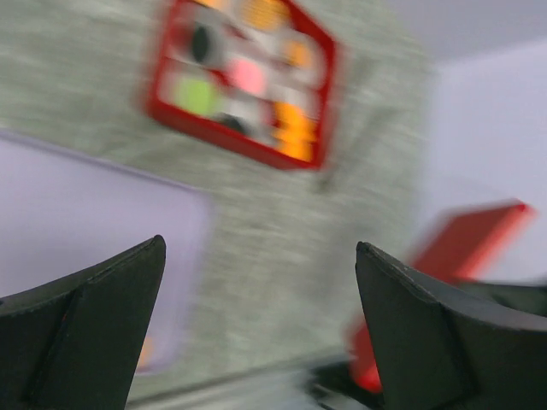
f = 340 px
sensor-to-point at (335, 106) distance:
597 millimeters.
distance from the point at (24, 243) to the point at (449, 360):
349 millimeters.
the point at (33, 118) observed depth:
302 millimeters.
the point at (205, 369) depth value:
446 millimeters.
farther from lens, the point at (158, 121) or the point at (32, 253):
The point at (158, 121).
